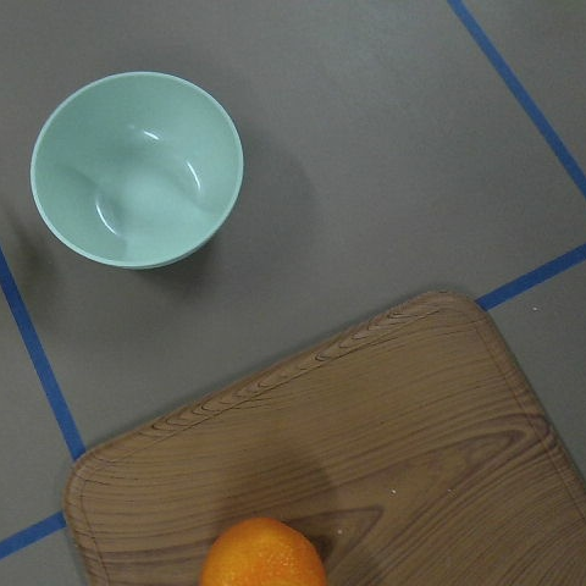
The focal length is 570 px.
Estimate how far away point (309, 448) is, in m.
0.36
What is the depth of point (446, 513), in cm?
35.0
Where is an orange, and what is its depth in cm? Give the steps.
Position in the image: (259, 552)
Endpoints: (208, 551), (316, 551)
Apparent size = 316 - 208 = 108 px
Real size ~ 6.0 cm
Distance = focal length * real size / apparent size = 570 * 6.0 / 108 = 31.7 cm
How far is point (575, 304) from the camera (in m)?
0.38
